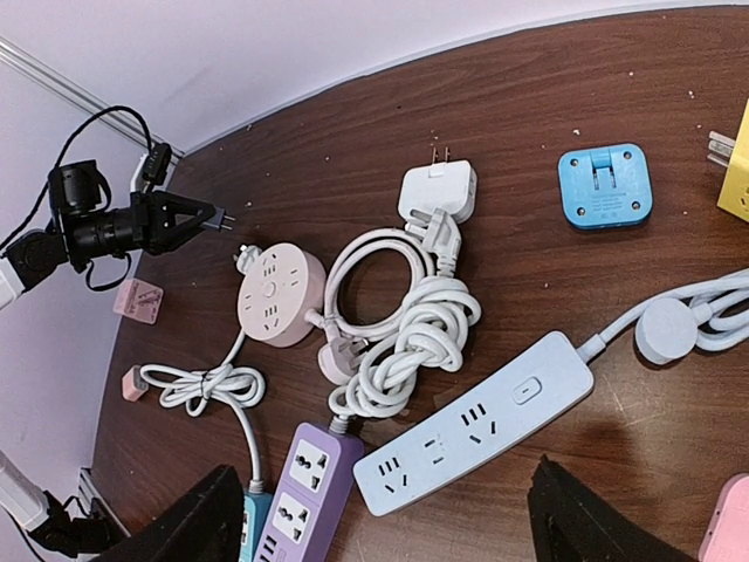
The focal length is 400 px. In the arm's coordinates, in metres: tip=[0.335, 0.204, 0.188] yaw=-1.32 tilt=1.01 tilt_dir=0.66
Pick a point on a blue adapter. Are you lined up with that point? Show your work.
Blue adapter: pixel (604, 182)
Going straight down, the gripper lands at: (534, 465)
Offset right in the image ~ 0.087 m
Offset up in the image ~ 0.172 m
Image right, in the arm's axes = (cos(yaw), sin(yaw)) = (cos(-1.32), sin(-1.32)) = (0.248, -0.969)
Image up, in the arm's axes = (-sin(yaw), cos(yaw)) = (0.969, 0.248)
Move = offset right * image right + offset up * image up = 0.087 * (0.248, -0.969) + 0.172 * (0.969, 0.248) = (0.188, -0.042) m
Target = tip + move = (0.335, 0.204) + (0.188, -0.042) = (0.523, 0.162) m
Length of the move = sqrt(0.188**2 + (-0.042)**2) = 0.193 m
Lined up (within 0.02 m)? 0.193 >= 0.02, so no
